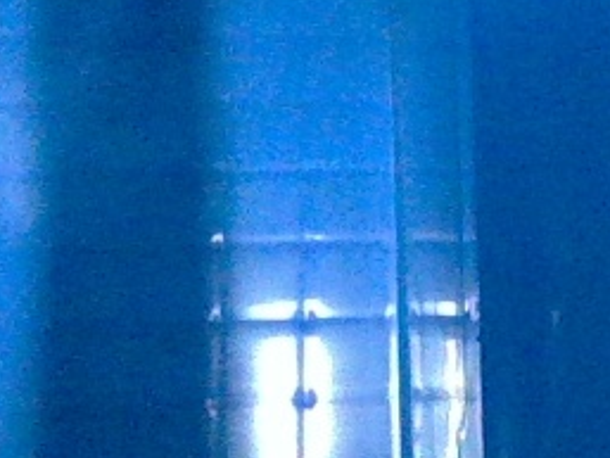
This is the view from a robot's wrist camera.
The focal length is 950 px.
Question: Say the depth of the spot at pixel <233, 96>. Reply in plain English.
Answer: It's roughly 26.6 cm from the lens.

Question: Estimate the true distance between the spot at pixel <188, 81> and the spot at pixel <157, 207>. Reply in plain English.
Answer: Around 3.6 cm.

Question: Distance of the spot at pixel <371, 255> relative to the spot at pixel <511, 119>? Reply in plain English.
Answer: Best guess: 16.9 cm.

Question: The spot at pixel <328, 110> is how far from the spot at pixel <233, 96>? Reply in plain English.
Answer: Roughly 2.5 cm in a straight line.

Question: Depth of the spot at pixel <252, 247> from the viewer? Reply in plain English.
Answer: 25.3 cm or so.

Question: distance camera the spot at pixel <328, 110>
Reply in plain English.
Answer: 26.3 cm, roughly.

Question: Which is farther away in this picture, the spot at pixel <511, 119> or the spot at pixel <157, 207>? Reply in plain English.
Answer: The spot at pixel <157, 207>, I'd say.

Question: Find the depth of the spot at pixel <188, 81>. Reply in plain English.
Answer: Estimated at 26.8 cm.

